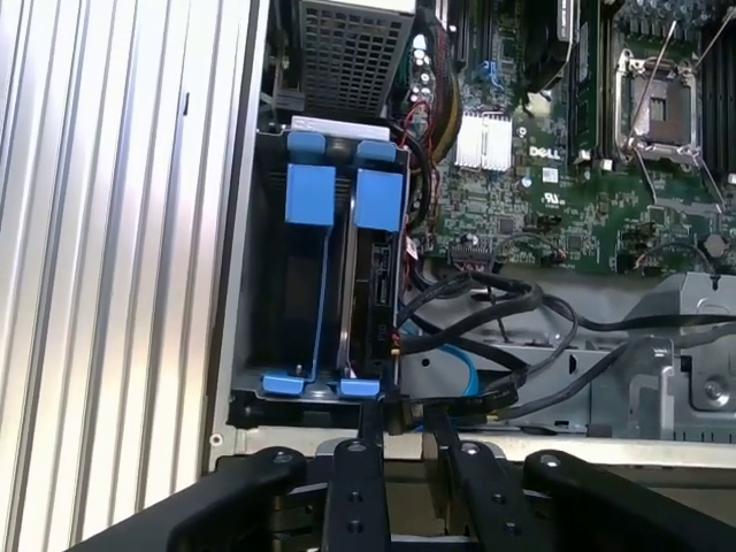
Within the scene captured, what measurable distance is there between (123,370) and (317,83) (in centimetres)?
23.8

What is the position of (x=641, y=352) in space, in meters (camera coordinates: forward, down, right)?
(0.225, 0.035, 0.136)

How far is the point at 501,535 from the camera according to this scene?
77mm

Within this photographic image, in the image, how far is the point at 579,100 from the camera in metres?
0.36

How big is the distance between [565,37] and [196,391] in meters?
0.35

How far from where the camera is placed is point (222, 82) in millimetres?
363

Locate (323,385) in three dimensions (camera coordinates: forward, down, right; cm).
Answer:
(20.8, 4.7, -2.0)

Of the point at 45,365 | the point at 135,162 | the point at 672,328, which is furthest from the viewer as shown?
the point at 135,162

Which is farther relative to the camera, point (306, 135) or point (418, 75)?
point (418, 75)

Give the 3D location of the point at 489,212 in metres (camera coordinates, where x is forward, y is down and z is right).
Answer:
(0.351, -0.054, 0.094)

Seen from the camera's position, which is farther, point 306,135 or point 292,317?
point 292,317

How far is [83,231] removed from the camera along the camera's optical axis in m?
0.33

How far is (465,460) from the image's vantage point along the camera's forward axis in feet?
0.35

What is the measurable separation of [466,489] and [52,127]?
0.38m

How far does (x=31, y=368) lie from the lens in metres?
0.31

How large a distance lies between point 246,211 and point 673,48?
0.41m

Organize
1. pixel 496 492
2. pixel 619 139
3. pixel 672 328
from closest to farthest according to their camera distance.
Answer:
pixel 496 492 < pixel 672 328 < pixel 619 139

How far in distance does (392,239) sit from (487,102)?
212 millimetres

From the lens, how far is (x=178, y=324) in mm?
335

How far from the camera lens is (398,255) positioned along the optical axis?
208 mm

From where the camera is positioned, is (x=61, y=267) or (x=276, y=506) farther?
(x=61, y=267)

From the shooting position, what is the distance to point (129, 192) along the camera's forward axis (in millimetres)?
338

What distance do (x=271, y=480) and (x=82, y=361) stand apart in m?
0.28
